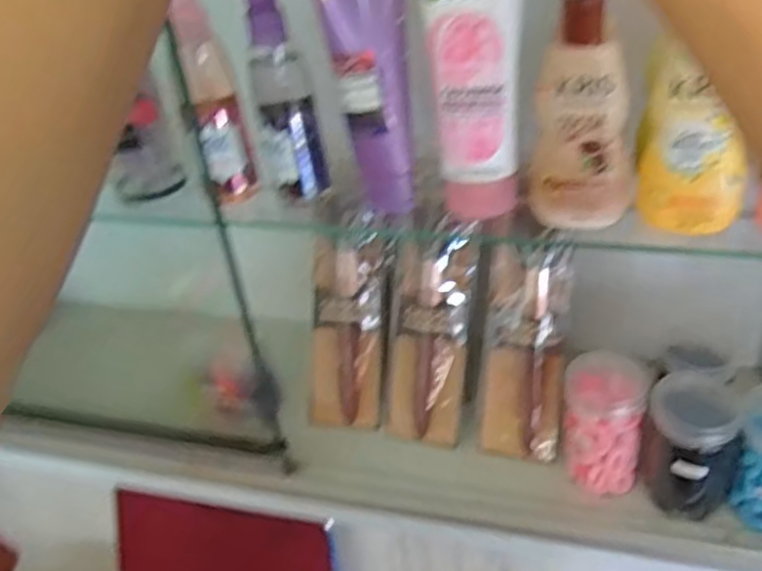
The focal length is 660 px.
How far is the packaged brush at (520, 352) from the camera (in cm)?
49.5
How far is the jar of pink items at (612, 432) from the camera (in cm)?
47.0
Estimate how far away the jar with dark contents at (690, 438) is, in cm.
44.6
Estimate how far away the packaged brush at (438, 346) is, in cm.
51.6
